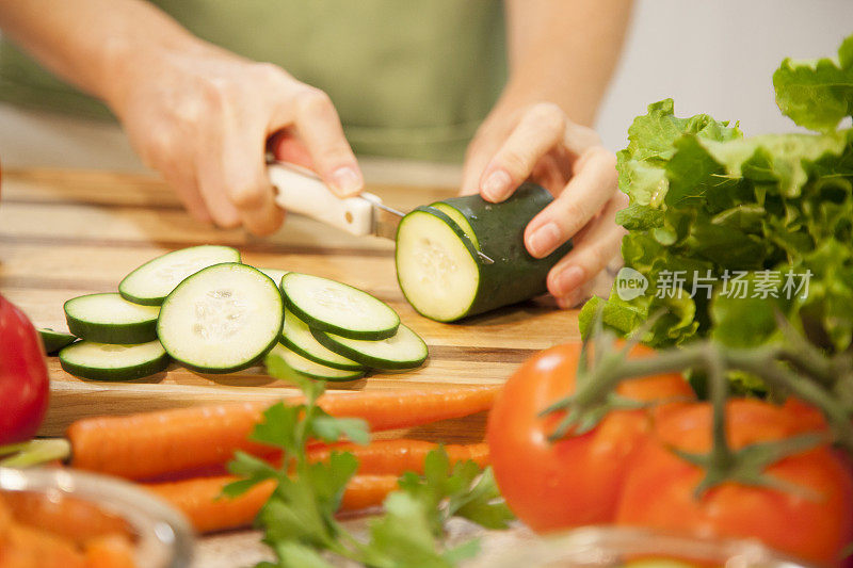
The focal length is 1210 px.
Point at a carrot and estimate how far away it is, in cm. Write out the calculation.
Pixel: (237, 422)
Opposite edges: (74, 451), (496, 393)
Apparent span = sqrt((496 - 74)^2 + (451 - 393)^2) = 426 px
Physical span: about 16.1 cm
Depth = focal length * physical span / apparent span = 1210 * 16.1 / 426 = 45.7 cm
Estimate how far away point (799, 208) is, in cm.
42.7
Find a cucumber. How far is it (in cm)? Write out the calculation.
Pixel: (456, 257)
Opposite edges: (399, 280), (569, 242)
Apparent span = sqrt((569 - 399)^2 + (280 - 242)^2) = 174 px
Physical span: about 9.1 cm
Depth = focal length * physical span / apparent span = 1210 * 9.1 / 174 = 63.3 cm
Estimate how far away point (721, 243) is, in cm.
44.6
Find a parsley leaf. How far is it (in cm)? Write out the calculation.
Pixel: (327, 483)
Opposite edges: (234, 457), (504, 525)
Apparent span = sqrt((504 - 234)^2 + (525 - 457)^2) = 278 px
Physical span: about 9.6 cm
Depth = focal length * physical span / apparent span = 1210 * 9.6 / 278 = 41.8 cm
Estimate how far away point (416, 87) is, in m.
0.931
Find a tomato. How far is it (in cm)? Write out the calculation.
Pixel: (572, 458)
Opposite edges: (510, 507), (646, 350)
Apparent span = sqrt((646 - 510)^2 + (507 - 350)^2) = 208 px
Physical span: about 6.8 cm
Depth = focal length * physical span / apparent span = 1210 * 6.8 / 208 = 39.6 cm
